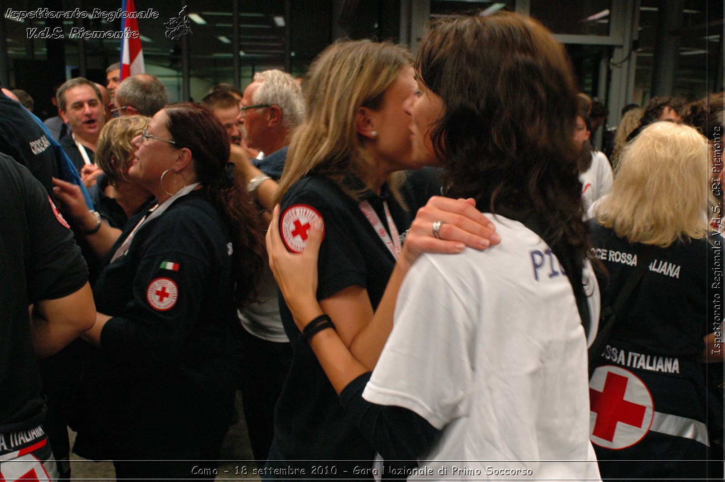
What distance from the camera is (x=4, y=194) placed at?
139 cm

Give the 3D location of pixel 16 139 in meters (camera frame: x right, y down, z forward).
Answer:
(-1.31, -0.39, 2.03)

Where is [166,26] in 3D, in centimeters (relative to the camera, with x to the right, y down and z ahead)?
(-192, -211, 524)

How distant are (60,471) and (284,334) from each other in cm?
114

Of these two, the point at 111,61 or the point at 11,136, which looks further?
the point at 111,61

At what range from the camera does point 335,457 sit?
1335 millimetres

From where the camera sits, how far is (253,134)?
10.5 ft

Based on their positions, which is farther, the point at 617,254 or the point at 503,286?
the point at 617,254

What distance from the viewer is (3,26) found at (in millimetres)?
6562

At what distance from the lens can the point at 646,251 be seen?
2.07 metres

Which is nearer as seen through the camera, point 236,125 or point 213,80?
point 236,125

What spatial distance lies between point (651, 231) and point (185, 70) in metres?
7.89

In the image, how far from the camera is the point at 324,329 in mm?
1200

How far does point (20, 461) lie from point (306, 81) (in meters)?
1.30

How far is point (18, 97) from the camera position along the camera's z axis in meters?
5.68

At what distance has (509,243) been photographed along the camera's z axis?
852 mm

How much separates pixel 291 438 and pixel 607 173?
4.17 m

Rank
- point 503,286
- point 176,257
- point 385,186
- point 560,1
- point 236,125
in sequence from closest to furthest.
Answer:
1. point 503,286
2. point 385,186
3. point 176,257
4. point 236,125
5. point 560,1

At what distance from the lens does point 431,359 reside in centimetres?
84

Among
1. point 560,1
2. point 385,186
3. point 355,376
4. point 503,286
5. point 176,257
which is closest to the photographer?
point 503,286

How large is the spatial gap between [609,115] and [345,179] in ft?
25.1

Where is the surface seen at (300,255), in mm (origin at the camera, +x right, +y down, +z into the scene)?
(-146, 34, 1247)

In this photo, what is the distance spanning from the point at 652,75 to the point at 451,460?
8.18 metres
